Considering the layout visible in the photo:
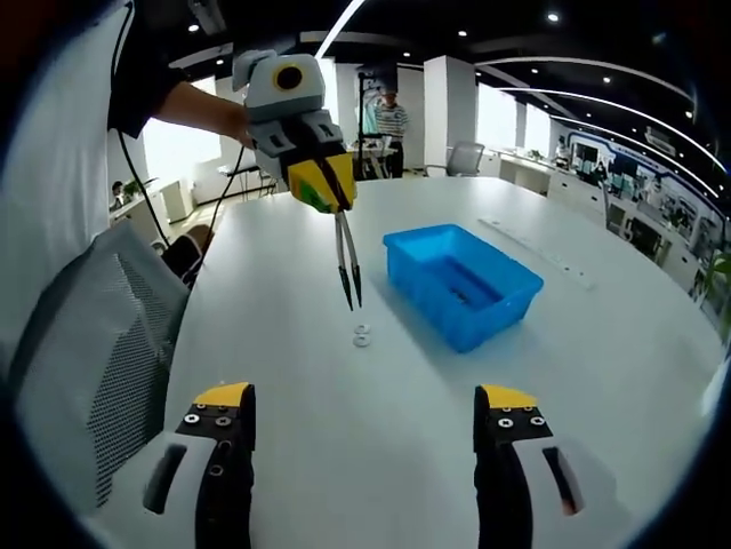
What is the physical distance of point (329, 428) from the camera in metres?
0.153

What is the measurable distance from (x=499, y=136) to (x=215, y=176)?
5.766 meters

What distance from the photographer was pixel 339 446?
0.140 metres

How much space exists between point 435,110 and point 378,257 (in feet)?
14.513

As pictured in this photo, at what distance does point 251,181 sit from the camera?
364.6 cm

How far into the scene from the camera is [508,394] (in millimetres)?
119

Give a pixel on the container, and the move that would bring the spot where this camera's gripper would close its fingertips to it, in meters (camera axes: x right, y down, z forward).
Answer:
[503, 315], offset (0.119, -0.030, 0.067)

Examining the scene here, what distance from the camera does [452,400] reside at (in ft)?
0.549

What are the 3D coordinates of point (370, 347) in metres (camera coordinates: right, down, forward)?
(0.003, 0.063, 0.220)

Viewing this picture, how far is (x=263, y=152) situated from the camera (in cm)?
16.2

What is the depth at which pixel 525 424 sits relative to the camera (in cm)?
8.6

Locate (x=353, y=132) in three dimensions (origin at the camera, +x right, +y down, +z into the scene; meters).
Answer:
(-0.239, -2.637, 3.734)

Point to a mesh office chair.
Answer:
(102, 344)

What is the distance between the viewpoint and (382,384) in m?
0.185

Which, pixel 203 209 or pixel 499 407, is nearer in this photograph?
pixel 499 407

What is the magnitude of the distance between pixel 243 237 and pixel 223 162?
4.176m

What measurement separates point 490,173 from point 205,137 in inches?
179.05

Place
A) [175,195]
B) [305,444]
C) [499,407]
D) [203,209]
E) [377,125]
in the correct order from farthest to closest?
1. [203,209]
2. [175,195]
3. [377,125]
4. [305,444]
5. [499,407]

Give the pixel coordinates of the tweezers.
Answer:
(353, 271)

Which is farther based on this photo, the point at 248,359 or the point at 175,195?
the point at 175,195

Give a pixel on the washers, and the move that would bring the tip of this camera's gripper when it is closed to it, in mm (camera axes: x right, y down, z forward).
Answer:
[362, 334], offset (-8, -8, 108)
